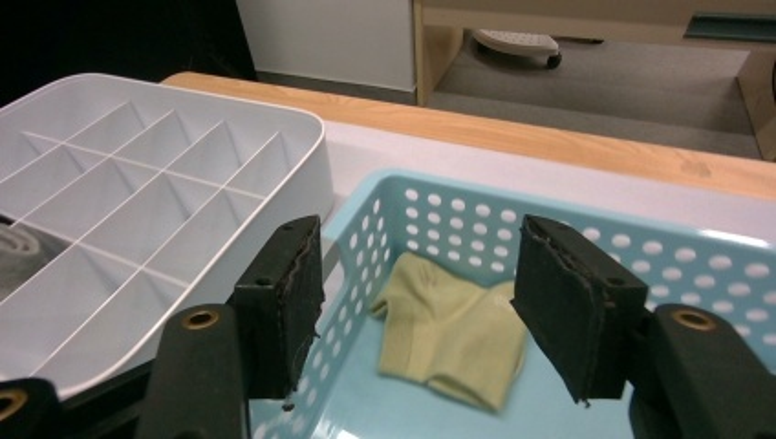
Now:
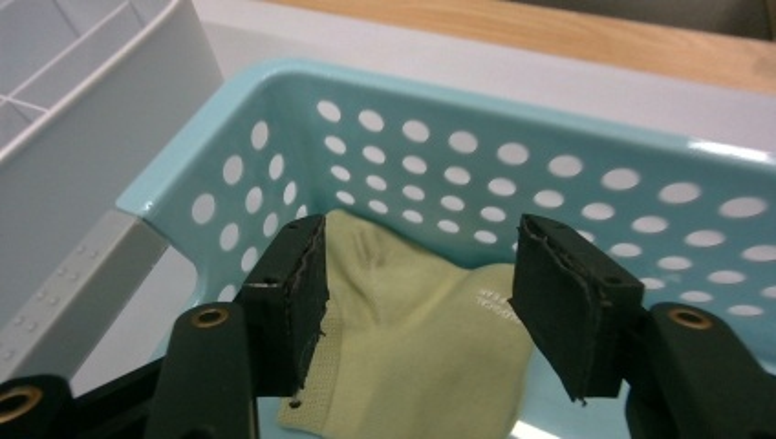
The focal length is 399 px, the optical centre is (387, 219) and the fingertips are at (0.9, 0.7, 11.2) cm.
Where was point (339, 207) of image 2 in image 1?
[408, 250]
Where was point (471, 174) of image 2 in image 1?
[487, 228]
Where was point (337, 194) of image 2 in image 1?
[408, 242]
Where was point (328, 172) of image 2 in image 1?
[404, 229]
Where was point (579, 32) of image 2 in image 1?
[560, 142]
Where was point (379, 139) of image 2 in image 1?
[437, 209]
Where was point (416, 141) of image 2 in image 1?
[458, 210]
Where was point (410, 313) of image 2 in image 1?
[453, 313]
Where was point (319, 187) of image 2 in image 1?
[398, 238]
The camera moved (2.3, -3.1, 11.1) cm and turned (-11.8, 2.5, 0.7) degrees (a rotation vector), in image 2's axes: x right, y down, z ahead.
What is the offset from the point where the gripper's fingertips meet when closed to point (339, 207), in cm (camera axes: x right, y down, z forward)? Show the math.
Match in image 1: (408, 250)
Lens distortion: small
With the camera's turn undone = (408, 250) rotated by (11.8, -2.5, -0.7) degrees = (390, 167)
Shift in x = 390 - 339 = 51 px
Pixels from centre = 390 - 387 = 3 px
Depth = (focal length * move right - pixels from centre * move ahead) / shift = (399 * 2.3 - 3 * 11.1) / 51 = (917.7 - 33.3) / 51 = 884.4 / 51 = 17.3 cm
Right of the camera = (x - centre x) * depth / focal length = (339 - 387) * 17.3 / 399 = -2.1 cm
Down from the camera = (y - centre y) * depth / focal length = (207 - 219) * 17.3 / 399 = -0.5 cm
From the fingertips = (right, down, depth) - fingertips = (-2.1, -0.5, 17.3) - (0.9, 0.7, 11.2) = (-3.0, -1.2, 6.1) cm
Between the fingers? no
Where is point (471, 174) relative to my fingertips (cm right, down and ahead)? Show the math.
Match in image 1: (487, 228)
Lens distortion: small
With the camera's turn undone = (487, 228) rotated by (11.8, -2.5, -0.7) degrees = (470, 144)
Shift in y = 144 - 174 = -30 px
Pixels from centre = 144 - 219 = -75 px
Depth = (focal length * move down - pixels from centre * move ahead) / shift = (399 * (-3.1) - (-75) * 11.1) / (-30) = (-1236.9 - (-832.5)) / (-30) = -404.4 / (-30) = 13.5 cm
Right of the camera = (x - centre x) * depth / focal length = (471 - 387) * 13.5 / 399 = 2.8 cm
Down from the camera = (y - centre y) * depth / focal length = (174 - 219) * 13.5 / 399 = -1.5 cm
From the fingertips = (right, down, depth) - fingertips = (2.8, -1.5, 13.5) - (0.9, 0.7, 11.2) = (1.9, -2.2, 2.3) cm
Between the fingers? no
